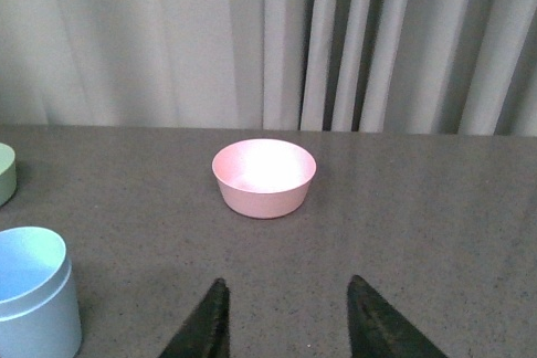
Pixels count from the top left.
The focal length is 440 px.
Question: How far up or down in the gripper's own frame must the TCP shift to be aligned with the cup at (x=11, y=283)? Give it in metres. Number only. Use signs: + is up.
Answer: -0.165

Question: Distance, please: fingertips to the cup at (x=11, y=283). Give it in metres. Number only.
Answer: 0.314

